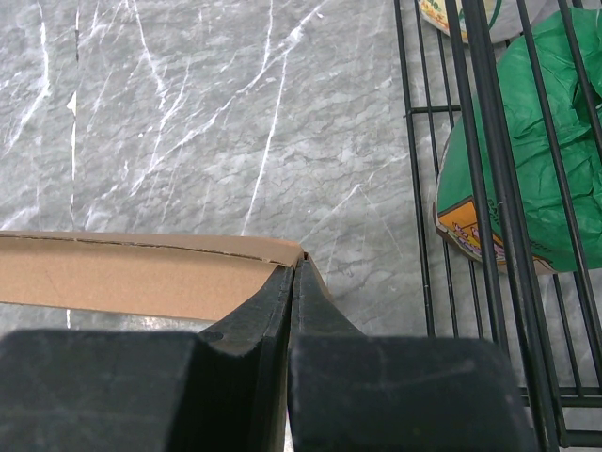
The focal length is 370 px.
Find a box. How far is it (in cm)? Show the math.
Position in the image: (160, 275)
Endpoints: (150, 315), (153, 234)
Size in pixels = √((153 - 150)² + (315 - 234)²) = 81 px
True size ≈ 3.5 cm
Depth = focal length · true size / size in pixels = 370 · 3.5 / 81 = 16.0 cm
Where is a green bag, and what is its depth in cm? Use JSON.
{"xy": [540, 192], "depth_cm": 15.6}
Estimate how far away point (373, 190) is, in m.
0.30
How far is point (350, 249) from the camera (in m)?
0.29
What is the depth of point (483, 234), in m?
0.14
